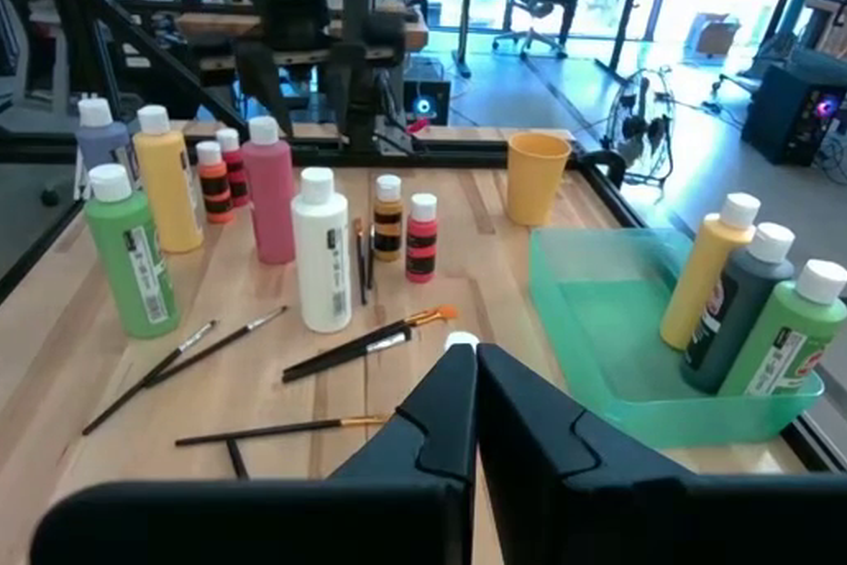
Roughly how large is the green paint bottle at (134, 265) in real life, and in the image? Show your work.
Real size ≈ 16.5 cm
Endpoints: (101, 164), (158, 336)
Size in pixels = √((158 - 101)² + (336 - 164)²) = 181 px
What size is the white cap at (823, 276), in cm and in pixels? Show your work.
Real size ≈ 2.9 cm
Endpoints: (811, 299), (831, 264)
Size in pixels = √((831 - 811)² + (299 - 264)²) = 40 px
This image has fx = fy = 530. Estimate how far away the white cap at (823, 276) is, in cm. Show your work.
Depth = focal length × real size / size in pixels = 530 × 2.9 / 40 = 38.4 cm
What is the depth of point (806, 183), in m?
2.96
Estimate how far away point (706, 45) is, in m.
4.71
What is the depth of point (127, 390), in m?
0.45
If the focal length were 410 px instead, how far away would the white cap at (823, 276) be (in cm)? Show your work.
Depth = focal length × real size / size in pixels = 410 × 2.9 / 40 = 29.7 cm
